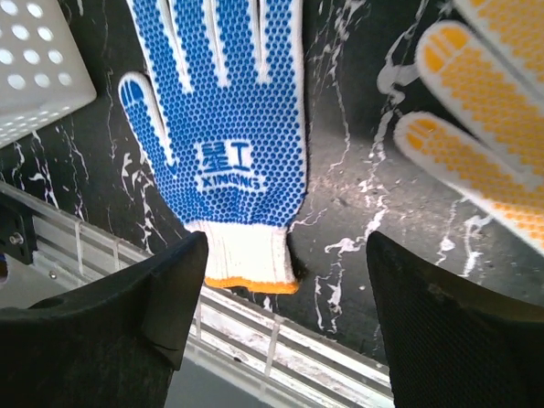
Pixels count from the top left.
What's the approach-axis offset to the yellow-dotted glove at (515, 91) from the fingertips? 1.9 inches
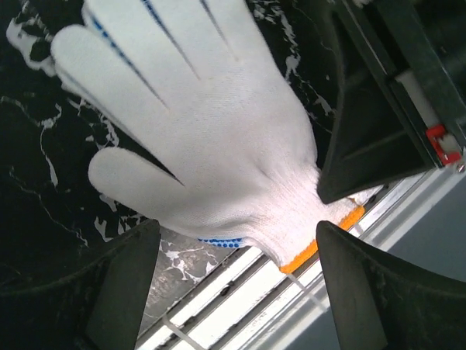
What's the approach-axis offset to the white glove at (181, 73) from the fingertips? 4.1 inches
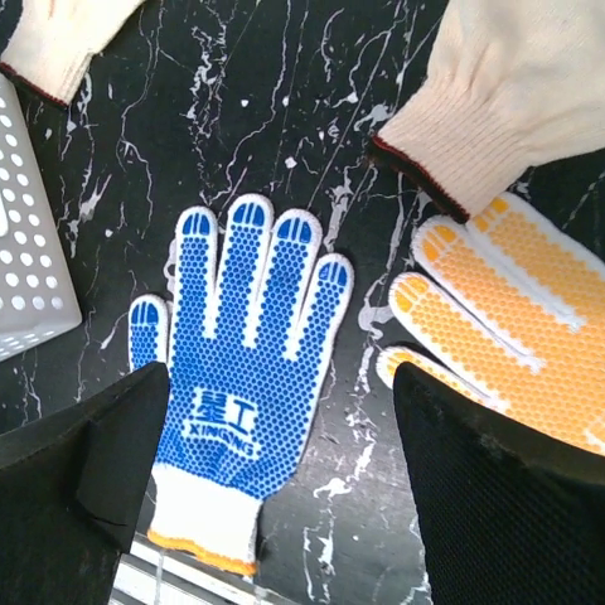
What's the approach-axis offset to the blue dotted glove at (247, 353) from the fingertips? 3.5 inches
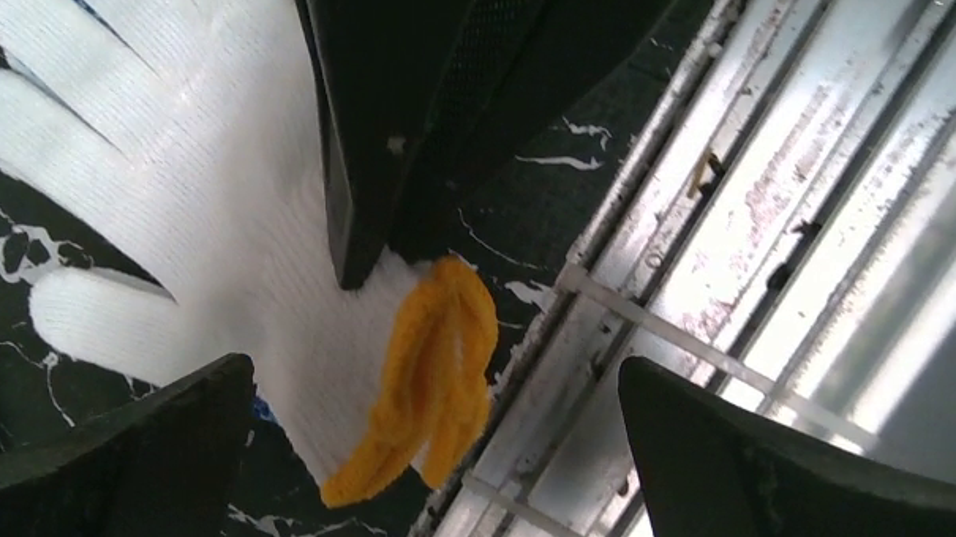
What's the approach-axis offset to the white glove at (168, 130) from the fingertips? 3.5 inches
